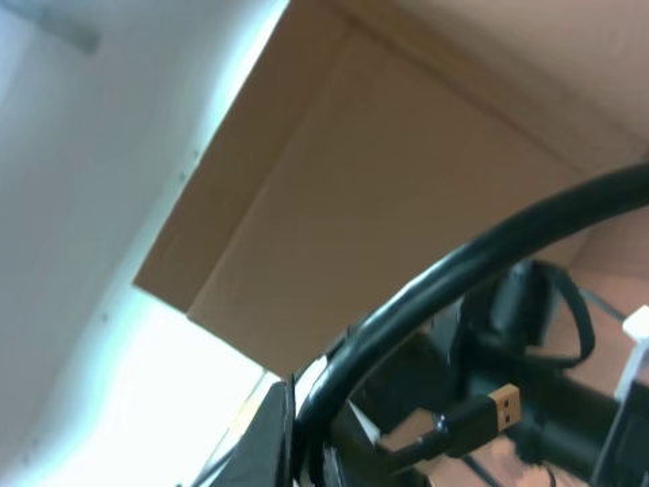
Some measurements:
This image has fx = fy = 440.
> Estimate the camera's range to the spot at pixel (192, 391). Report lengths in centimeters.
225.9
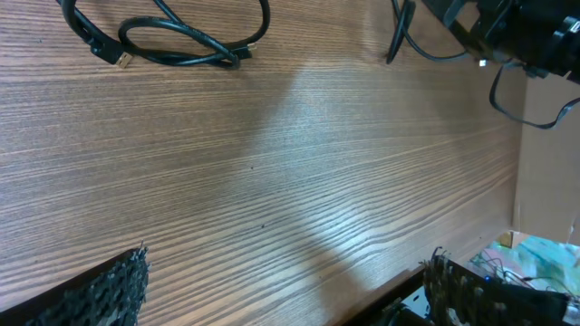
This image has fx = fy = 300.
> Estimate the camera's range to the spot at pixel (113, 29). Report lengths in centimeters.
21.7
